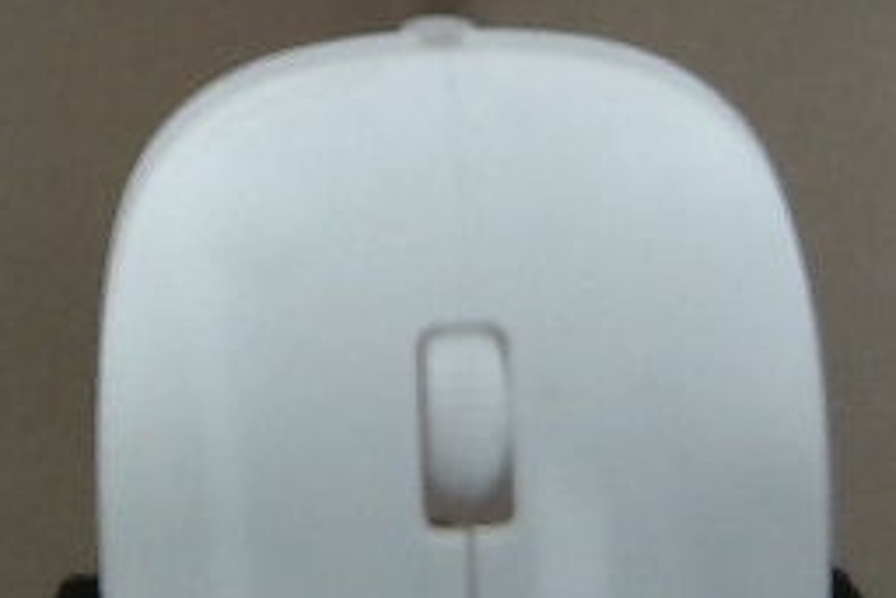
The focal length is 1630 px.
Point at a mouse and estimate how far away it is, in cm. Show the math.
Location: (467, 410)
Endpoints: (99, 463), (824, 463)
Apparent size = 824 - 99 = 725 px
Actual size ≈ 5.8 cm
Depth = focal length × actual size / apparent size = 1630 × 5.8 / 725 = 13.0 cm
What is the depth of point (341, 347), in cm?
12.5
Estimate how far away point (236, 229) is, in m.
0.125
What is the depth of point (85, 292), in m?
0.171
